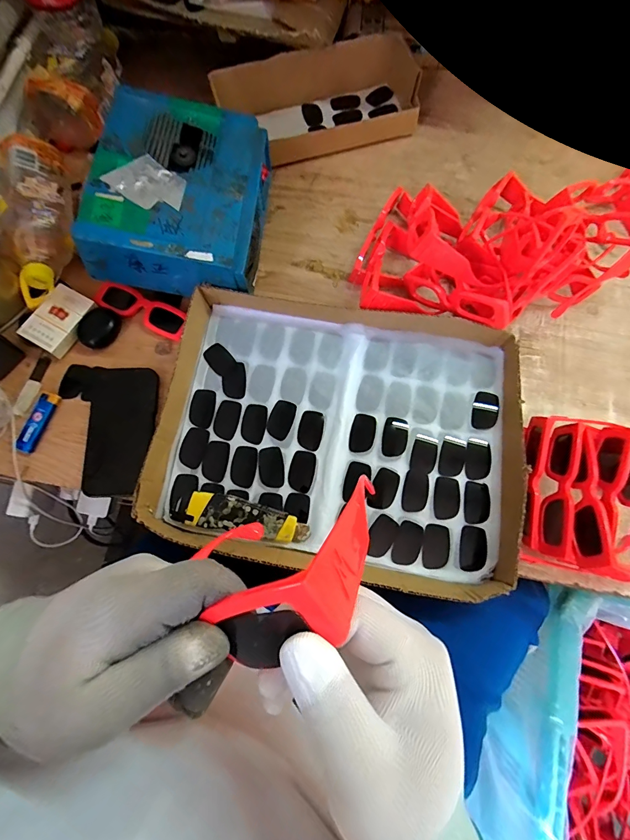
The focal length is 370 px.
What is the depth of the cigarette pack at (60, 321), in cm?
50.3
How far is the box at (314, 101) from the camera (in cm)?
58.2
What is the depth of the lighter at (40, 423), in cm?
47.9
